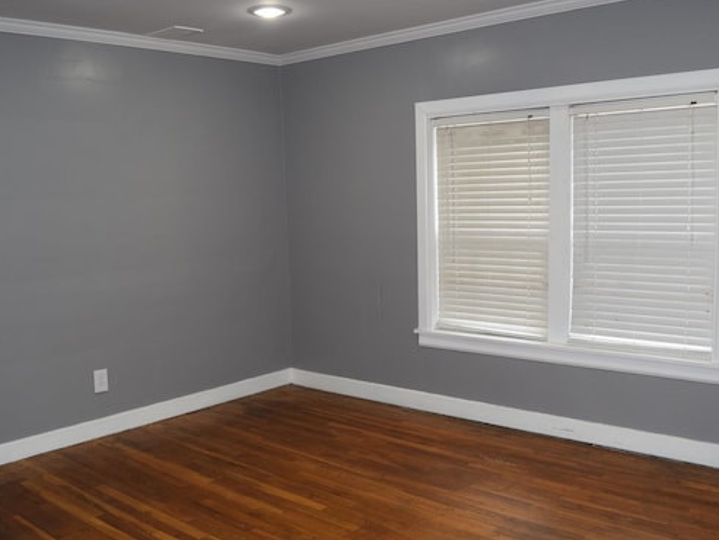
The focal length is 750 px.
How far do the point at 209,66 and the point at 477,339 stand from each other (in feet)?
8.40

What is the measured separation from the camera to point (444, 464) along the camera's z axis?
402cm

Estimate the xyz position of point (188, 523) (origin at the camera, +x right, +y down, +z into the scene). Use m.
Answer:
(-0.78, 1.15, 3.40)

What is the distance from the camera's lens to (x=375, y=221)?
5.13 m

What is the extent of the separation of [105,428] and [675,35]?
391 cm

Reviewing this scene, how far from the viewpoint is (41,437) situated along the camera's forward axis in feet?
14.2

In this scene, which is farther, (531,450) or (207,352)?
(207,352)

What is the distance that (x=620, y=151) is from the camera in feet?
13.2

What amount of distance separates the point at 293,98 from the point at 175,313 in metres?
1.79

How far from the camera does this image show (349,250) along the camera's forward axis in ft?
17.4

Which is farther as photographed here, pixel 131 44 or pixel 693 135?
pixel 131 44

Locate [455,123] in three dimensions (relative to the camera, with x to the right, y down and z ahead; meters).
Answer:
(0.60, -0.91, 4.67)

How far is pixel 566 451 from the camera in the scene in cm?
413

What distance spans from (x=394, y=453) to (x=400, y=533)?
3.26ft

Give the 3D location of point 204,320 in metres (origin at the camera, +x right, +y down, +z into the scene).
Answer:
(-1.06, 0.35, 5.14)

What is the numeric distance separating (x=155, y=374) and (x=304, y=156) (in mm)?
1874

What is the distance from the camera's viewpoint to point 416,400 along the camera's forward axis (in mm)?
4995

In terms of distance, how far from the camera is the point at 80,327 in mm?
4487

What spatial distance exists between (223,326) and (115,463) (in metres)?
1.35

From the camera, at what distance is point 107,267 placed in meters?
4.60
